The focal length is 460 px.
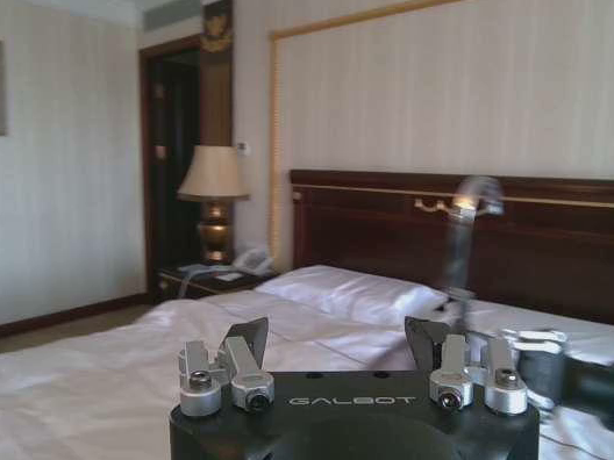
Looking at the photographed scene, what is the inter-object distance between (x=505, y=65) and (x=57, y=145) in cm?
304.0

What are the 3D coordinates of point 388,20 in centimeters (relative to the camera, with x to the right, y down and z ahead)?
(40.2, -102.9, 222.1)

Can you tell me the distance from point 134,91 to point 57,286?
5.443ft

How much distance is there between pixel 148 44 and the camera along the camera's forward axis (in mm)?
3614

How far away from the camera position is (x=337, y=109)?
2.473 meters

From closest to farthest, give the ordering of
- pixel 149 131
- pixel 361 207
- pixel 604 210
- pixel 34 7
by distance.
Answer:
pixel 604 210 → pixel 361 207 → pixel 34 7 → pixel 149 131

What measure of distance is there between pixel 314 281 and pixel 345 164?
678mm

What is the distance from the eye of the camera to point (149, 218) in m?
3.872

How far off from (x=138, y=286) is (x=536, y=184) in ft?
10.800

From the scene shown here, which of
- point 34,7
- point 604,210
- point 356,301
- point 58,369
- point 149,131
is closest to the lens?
point 58,369

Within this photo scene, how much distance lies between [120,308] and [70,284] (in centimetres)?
47.0

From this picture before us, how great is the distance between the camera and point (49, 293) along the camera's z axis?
3.439 metres

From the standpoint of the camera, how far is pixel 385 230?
2.306m

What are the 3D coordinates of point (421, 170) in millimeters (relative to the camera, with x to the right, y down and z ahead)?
(551, -287, 2191)

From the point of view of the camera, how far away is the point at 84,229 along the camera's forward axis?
11.750 ft

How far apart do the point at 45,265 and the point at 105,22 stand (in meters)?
1.906

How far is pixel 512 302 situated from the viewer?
6.388 feet

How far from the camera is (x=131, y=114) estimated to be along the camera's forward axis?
12.316 ft

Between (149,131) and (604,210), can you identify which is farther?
(149,131)

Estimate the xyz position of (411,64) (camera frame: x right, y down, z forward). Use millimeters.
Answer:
(497, -791, 2167)

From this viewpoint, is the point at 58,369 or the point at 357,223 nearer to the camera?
the point at 58,369

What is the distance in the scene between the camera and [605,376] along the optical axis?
427 mm

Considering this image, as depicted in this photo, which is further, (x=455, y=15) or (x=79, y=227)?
(x=79, y=227)
